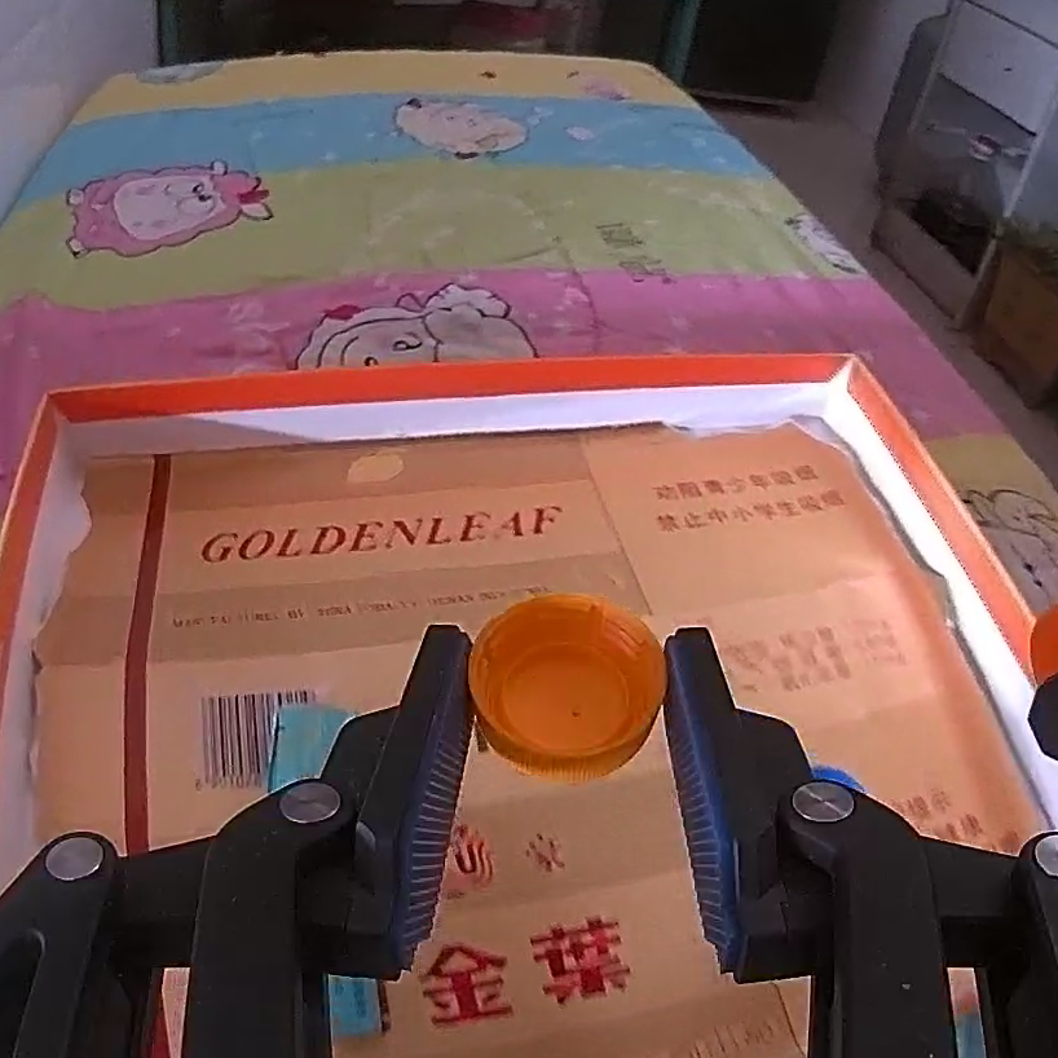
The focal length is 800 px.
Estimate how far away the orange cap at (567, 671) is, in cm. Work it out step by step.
Physical size: about 2.9 cm
Endpoints: (567, 594), (567, 779)
Apparent size = 779 - 594 = 185 px
Depth = focal length * physical size / apparent size = 800 * 2.9 / 185 = 12.5 cm
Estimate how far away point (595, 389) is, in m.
0.283
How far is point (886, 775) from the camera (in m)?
0.207
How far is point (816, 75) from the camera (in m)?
2.277
